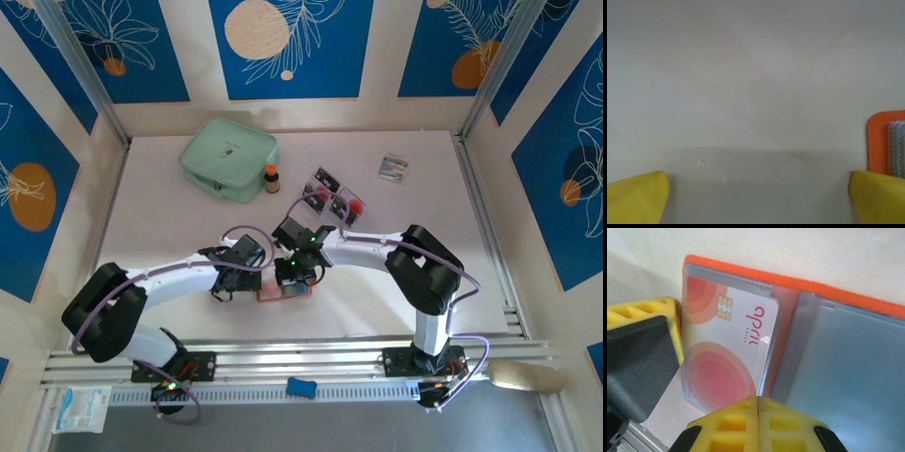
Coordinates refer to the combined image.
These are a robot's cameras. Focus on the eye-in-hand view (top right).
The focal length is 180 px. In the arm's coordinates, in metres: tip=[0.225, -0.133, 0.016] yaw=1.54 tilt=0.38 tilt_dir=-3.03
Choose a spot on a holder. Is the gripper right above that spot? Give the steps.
Holder: pixel (898, 144)
Spot straight below the gripper: (759, 177)
Offset right in the picture ≈ 0.066 m
Offset up in the picture ≈ 0.019 m
Picture right, in the arm's axes = (cos(yaw), sin(yaw)) = (cos(1.54), sin(1.54)) = (0.031, 1.000)
Picture up, in the arm's axes = (-sin(yaw), cos(yaw)) = (-1.000, 0.031)
Move = offset right · picture right + offset up · picture up = 0.066 · (0.031, 1.000) + 0.019 · (-1.000, 0.031) = (-0.017, 0.067) m
New position = tip + move = (0.225, -0.133) + (-0.017, 0.067) = (0.208, -0.066) m
Distance to move = √((-0.017)² + 0.067²) = 0.069 m
Lined up (within 0.02 m)? 0.069 ≥ 0.02, so no
